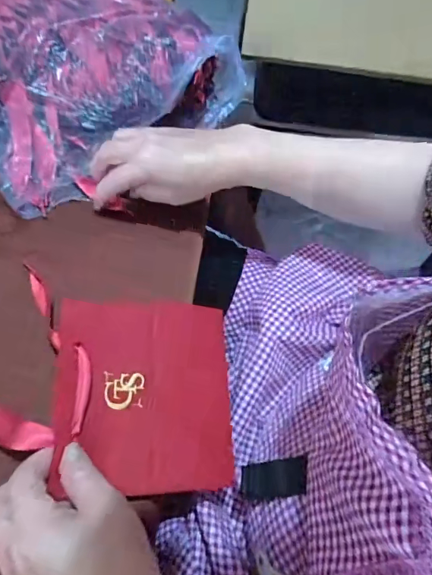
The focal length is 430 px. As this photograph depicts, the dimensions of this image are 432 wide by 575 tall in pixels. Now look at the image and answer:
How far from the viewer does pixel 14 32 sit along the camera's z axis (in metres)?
0.38

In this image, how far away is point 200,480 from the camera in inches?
13.12

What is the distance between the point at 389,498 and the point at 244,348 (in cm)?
22.2

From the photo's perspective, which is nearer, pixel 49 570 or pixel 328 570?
pixel 49 570

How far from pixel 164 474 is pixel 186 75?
34.0 centimetres

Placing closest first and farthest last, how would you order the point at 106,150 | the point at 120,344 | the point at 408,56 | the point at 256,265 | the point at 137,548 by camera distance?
the point at 137,548 < the point at 120,344 < the point at 106,150 < the point at 256,265 < the point at 408,56

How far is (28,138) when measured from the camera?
0.41 m

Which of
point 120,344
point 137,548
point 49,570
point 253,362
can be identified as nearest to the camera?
point 49,570

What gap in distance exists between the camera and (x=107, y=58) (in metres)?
0.40

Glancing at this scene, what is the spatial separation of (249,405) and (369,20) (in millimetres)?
629

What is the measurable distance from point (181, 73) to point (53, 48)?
127 millimetres

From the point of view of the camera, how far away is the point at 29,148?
0.41 metres

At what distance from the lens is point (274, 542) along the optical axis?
32.9cm

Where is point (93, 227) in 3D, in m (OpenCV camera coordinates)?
(-0.125, -0.061, 0.423)

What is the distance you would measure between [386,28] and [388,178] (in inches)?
17.89

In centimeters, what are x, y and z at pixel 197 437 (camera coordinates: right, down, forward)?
(-1.5, 11.6, 35.0)

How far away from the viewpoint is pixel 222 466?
0.35 meters

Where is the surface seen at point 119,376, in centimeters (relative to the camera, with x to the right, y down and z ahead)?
(-7.6, 6.9, 34.1)

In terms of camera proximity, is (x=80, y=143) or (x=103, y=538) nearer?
(x=103, y=538)

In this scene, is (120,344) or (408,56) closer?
(120,344)

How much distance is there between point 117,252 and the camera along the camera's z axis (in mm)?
428

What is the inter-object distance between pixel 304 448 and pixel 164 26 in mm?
404

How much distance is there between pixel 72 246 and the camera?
411 millimetres
